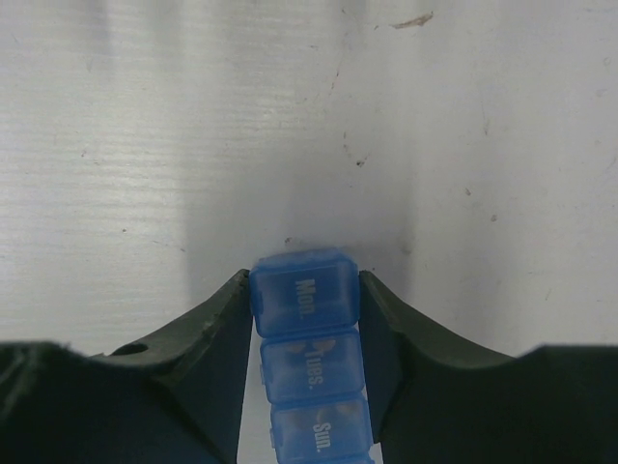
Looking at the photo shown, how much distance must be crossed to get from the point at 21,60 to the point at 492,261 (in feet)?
0.662

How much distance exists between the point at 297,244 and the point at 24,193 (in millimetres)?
109

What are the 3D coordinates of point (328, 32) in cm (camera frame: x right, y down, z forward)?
(0.7, -7.7, 14.2)

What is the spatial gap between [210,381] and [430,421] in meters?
0.046

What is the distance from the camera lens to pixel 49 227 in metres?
0.148

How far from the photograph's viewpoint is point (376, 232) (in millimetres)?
157

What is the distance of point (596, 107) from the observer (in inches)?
6.05

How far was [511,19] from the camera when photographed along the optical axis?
14.5 cm

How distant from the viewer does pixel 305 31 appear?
0.141 m

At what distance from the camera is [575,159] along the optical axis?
0.157 meters

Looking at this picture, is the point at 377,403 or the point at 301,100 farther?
the point at 301,100

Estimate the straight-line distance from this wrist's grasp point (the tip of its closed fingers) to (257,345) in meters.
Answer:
0.040

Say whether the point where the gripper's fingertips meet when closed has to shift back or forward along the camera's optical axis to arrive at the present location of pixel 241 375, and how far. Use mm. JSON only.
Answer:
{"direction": "back", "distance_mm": 31}

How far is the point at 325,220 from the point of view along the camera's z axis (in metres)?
0.155

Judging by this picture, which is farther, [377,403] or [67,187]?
[67,187]

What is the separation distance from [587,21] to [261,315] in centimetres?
17.0

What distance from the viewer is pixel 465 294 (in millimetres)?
165

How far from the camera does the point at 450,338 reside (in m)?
0.082

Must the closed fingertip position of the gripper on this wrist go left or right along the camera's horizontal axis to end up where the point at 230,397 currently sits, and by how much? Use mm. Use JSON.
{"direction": "left", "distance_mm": 20}

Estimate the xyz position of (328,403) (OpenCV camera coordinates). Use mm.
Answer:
(7, 63, 140)

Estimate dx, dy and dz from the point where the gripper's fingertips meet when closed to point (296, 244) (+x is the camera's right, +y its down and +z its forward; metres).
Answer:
(-0.004, -0.014, 0.007)

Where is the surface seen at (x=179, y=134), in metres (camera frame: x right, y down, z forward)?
(-0.051, -0.039, 0.145)

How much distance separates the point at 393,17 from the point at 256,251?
10.6 centimetres

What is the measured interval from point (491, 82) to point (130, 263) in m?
0.163
